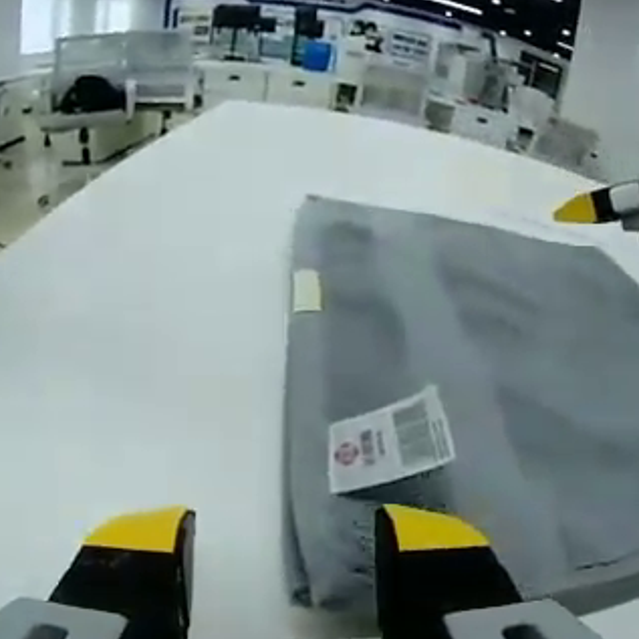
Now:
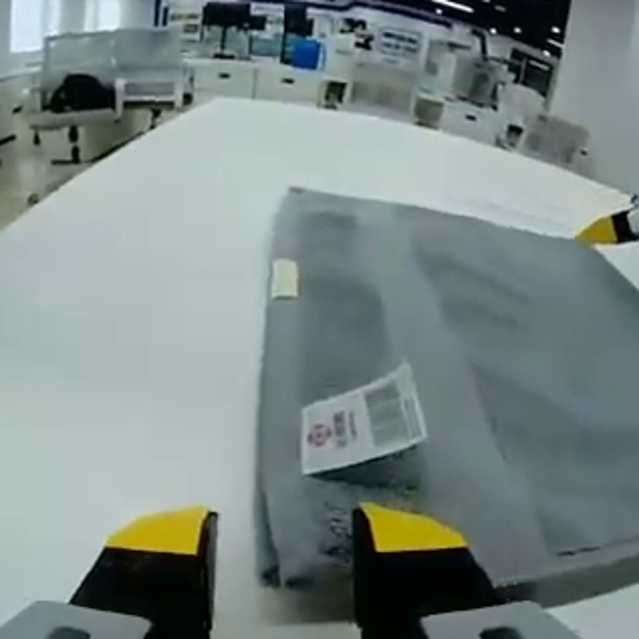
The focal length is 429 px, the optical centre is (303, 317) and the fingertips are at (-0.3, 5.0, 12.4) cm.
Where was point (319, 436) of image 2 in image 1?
[346, 455]
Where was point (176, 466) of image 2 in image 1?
[197, 480]
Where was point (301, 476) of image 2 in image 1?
[329, 495]
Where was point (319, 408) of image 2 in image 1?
[346, 426]
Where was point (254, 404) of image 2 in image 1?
[279, 421]
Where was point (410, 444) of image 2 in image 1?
[438, 464]
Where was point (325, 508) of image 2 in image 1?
[354, 527]
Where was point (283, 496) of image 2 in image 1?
[311, 516]
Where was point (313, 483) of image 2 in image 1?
[341, 502]
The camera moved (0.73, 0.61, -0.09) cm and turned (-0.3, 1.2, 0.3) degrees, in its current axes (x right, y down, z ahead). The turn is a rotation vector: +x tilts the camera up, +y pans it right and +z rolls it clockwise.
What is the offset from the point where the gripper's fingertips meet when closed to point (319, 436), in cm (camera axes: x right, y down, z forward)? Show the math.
Same point in image 1: (346, 455)
Lens distortion: small
With the camera's turn undone = (346, 455) rotated by (0.3, -1.2, -0.3) degrees = (338, 452)
Disparity in x = 338 - 319 = 19 px
Pixels from centre = 338 - 303 = 35 px
Depth = (focal length × move right - pixels from centre × move ahead) / disparity = (429 × 0.73 - 35 × (-0.09)) / 19 = (313.17 - (-3.15)) / 19 = 316.32 / 19 = 16.6 cm
Right of the camera = (x - centre x) × depth / focal length = (319 - 303) × 16.6 / 429 = 0.6 cm
Down from the camera = (y - centre y) × depth / focal length = (436 - 317) × 16.6 / 429 = 4.6 cm
Offset = (right, down, depth) - fingertips = (0.6, 4.6, 16.6) - (-0.3, 5.0, 12.4) = (0.9, -0.4, 4.2) cm
Between the fingers? no
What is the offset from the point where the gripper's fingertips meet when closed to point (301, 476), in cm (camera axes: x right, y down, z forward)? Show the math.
Same point in image 1: (329, 495)
Lens distortion: too large to triangulate
Estimated depth ≈ 15.2 cm
Right of the camera ≈ -0.1 cm
Down from the camera ≈ 5.9 cm
Offset = (right, down, depth) - fingertips = (-0.1, 5.9, 15.2) - (-0.3, 5.0, 12.4) = (0.2, 0.9, 2.8) cm
Between the fingers? no
